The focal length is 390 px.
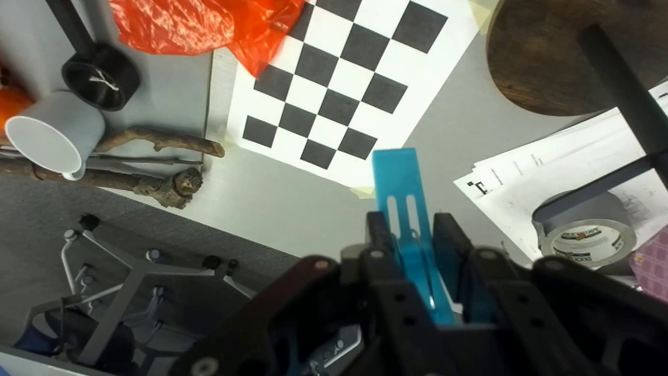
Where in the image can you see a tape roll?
(590,215)

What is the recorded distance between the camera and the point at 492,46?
36.2cm

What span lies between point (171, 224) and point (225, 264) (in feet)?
1.276

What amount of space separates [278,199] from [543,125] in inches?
14.65

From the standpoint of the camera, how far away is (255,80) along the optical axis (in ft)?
1.494

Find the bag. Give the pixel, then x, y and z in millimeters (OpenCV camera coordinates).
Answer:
[175,23], at (-161, -167, 395)

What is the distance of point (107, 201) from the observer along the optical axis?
203.7 centimetres

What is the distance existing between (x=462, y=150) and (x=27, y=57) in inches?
21.62

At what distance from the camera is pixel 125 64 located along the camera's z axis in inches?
18.07

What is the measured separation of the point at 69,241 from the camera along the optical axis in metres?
2.272

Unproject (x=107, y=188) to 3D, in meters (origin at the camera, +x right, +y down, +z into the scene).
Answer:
(-0.362, 0.000, 0.625)

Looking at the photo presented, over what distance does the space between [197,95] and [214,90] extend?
0.026 meters

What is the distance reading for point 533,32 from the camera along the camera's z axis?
34.5 cm

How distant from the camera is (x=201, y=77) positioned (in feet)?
1.525

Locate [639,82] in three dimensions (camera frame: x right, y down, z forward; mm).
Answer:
(211, -73, 268)

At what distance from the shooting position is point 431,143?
471 mm

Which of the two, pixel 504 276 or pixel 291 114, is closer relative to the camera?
pixel 504 276

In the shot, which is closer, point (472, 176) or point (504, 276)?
point (504, 276)

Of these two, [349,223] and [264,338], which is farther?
[349,223]
